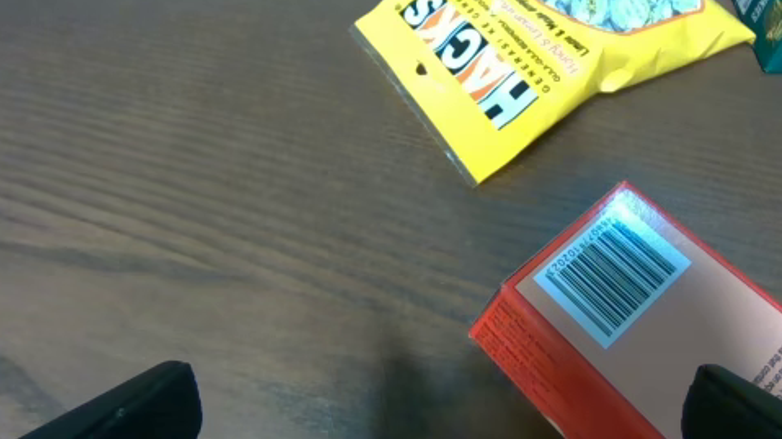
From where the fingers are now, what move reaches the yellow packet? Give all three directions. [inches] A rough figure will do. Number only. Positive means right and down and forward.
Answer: +2, -2, +7
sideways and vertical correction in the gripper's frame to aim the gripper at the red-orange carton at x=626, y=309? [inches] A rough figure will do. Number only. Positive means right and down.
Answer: +2, +1
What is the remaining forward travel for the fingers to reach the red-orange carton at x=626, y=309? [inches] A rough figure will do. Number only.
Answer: 2
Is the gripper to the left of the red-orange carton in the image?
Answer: Yes
